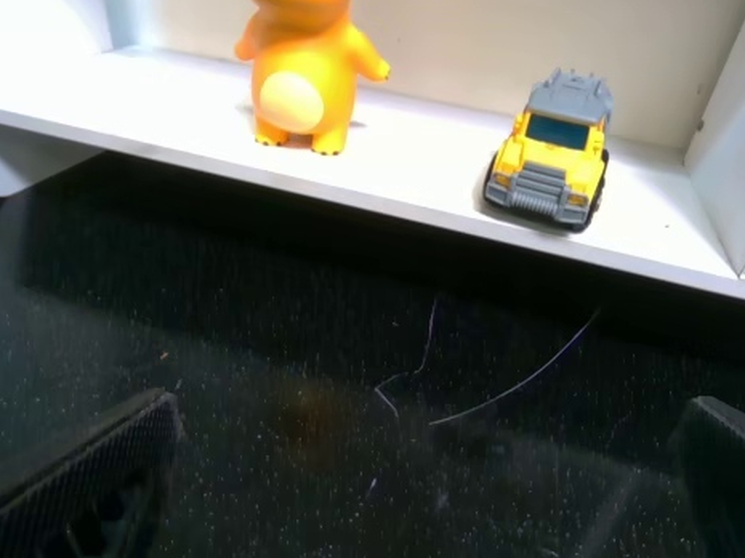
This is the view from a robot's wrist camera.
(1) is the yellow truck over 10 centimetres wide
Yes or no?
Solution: no
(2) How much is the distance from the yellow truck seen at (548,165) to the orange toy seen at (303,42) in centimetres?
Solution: approximately 15.9 centimetres
